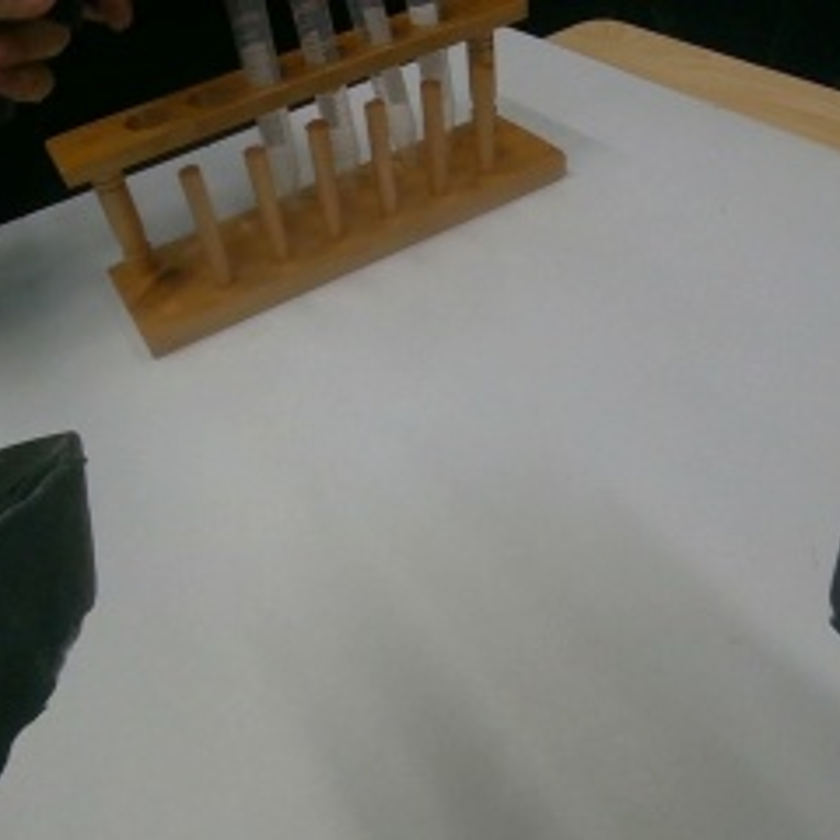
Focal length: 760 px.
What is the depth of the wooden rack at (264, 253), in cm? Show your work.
Real size ≈ 20.4 cm
Edges: (121, 241), (495, 91)
Size in pixels = √((495 − 121)² + (241 − 91)²) = 403 px
Distance = focal length × real size / size in pixels = 760 × 20.4 / 403 = 38.5 cm
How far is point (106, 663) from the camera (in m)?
0.247
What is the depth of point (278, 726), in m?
0.226
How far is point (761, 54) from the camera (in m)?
1.369
